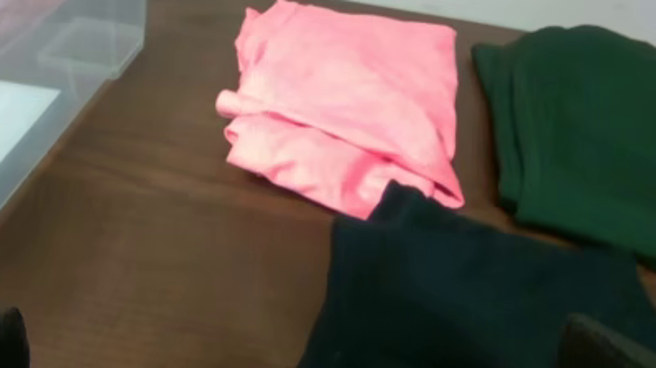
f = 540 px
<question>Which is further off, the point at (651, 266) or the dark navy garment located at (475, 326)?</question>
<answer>The point at (651, 266), it's more distant.</answer>
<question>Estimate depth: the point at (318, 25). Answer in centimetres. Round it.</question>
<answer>About 48 cm.</answer>
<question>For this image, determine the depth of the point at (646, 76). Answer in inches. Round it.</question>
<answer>The depth is 17 in.</answer>
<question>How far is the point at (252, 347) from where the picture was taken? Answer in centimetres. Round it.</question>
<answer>I'd say 26 cm.</answer>
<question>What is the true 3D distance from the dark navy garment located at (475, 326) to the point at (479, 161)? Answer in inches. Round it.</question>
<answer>7 in or so.</answer>
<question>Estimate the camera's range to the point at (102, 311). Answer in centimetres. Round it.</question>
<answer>26 cm or so.</answer>
